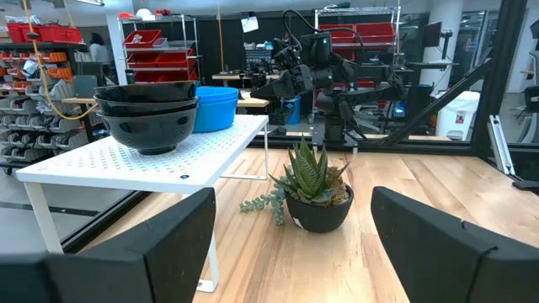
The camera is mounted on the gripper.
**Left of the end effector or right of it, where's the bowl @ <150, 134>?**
Left

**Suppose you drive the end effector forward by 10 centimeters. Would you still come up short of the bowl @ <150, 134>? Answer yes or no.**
Yes

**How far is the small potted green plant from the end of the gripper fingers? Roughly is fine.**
Roughly 27 centimeters

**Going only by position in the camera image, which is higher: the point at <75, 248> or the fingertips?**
The fingertips

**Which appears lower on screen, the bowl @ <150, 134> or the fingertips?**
The fingertips

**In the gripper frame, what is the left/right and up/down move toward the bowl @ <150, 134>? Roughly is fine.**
15 centimeters to the left, 3 centimeters down

